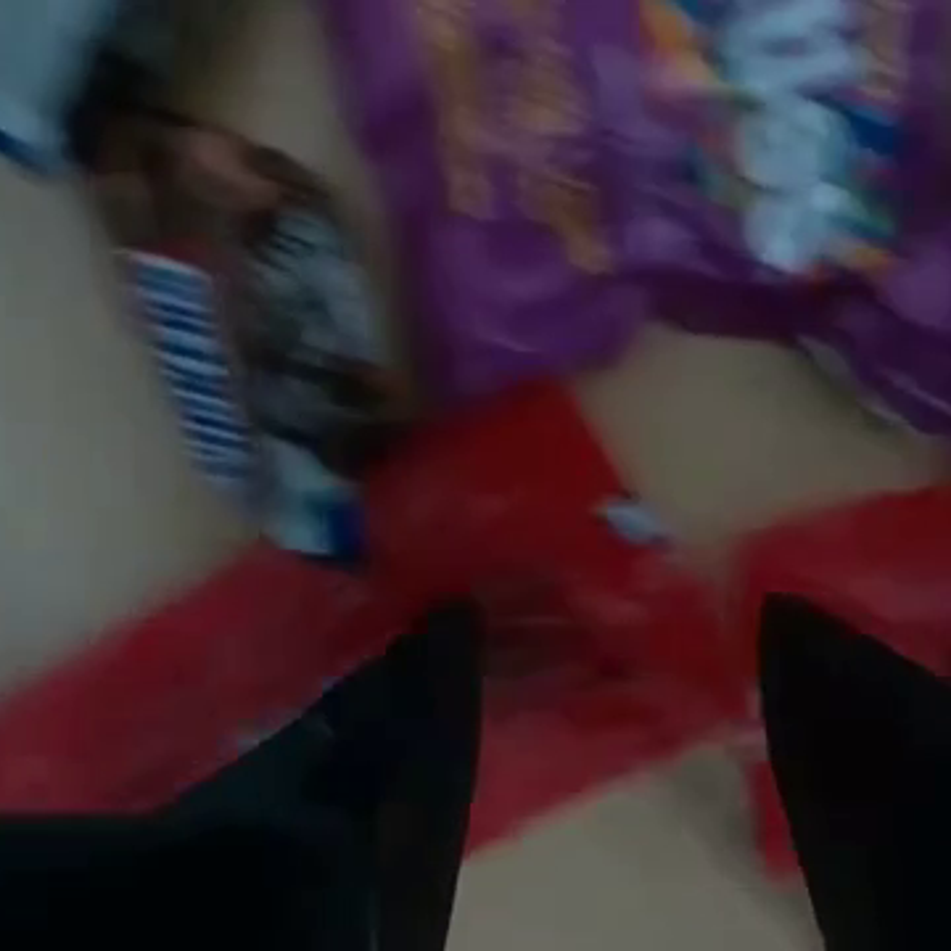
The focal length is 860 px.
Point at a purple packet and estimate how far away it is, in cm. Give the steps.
Location: (637, 154)
Edge pixels: (387, 198), (899, 198)
Span in the image = 899 - 387 = 512 px
Physical span ~ 5.9 cm
Depth = focal length * physical span / span in the image = 860 * 5.9 / 512 = 9.9 cm
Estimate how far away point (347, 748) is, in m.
0.067
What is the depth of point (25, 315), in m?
0.113
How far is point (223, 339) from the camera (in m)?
0.095
